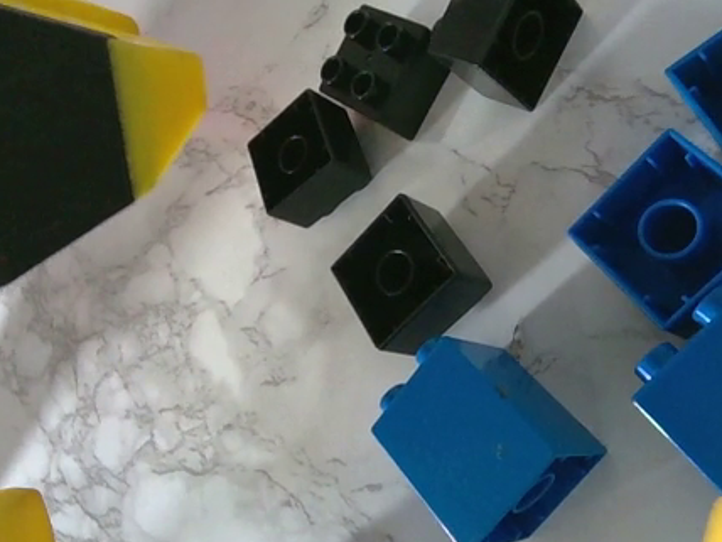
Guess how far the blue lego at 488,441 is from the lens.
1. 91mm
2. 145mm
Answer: 2. 145mm
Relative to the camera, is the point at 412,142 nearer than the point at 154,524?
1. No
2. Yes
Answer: 2. Yes
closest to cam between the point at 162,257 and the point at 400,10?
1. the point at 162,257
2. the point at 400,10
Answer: 2. the point at 400,10
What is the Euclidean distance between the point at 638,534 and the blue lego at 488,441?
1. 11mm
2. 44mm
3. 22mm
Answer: 2. 44mm
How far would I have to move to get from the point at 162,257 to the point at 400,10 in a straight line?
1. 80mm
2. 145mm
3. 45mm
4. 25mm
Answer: 2. 145mm
